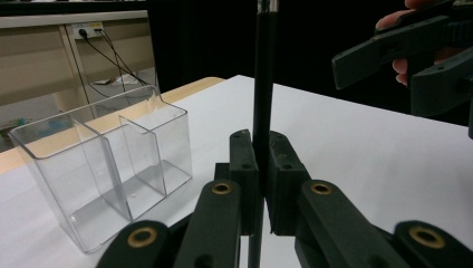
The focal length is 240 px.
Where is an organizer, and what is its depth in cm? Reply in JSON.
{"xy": [105, 152], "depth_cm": 18.0}
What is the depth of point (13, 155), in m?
0.348
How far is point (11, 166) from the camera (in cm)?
32.6
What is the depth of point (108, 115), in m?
0.236
